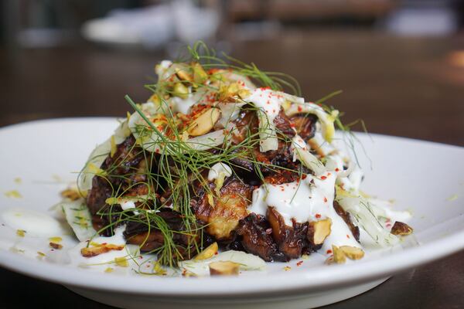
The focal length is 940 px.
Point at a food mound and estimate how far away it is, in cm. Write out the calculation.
Pixel: (231, 171)
Edges: (94, 151), (405, 215)
Size in the image = sqrt((405 - 94)^2 + (215 - 151)^2) = 318 px
Real size: about 15.0 cm
Distance = focal length * real size / size in the image = 940 * 15.0 / 318 = 44.3 cm
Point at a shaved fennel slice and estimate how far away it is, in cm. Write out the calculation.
Pixel: (223, 257)
Edges: (179, 266), (263, 259)
Size in the image = sqrt((263 - 179)^2 + (266 - 259)^2) = 84 px
Real size: about 3.8 cm
Distance = focal length * real size / size in the image = 940 * 3.8 / 84 = 42.5 cm
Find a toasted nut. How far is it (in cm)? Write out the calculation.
Pixel: (99, 249)
Edges: (80, 252), (123, 246)
Size in the image = sqrt((123 - 80)^2 + (252 - 246)^2) = 43 px
Real size: about 2.0 cm
Distance = focal length * real size / size in the image = 940 * 2.0 / 43 = 43.7 cm
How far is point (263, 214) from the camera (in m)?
0.433
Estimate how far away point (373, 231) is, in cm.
44.1
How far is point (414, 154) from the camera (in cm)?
53.2
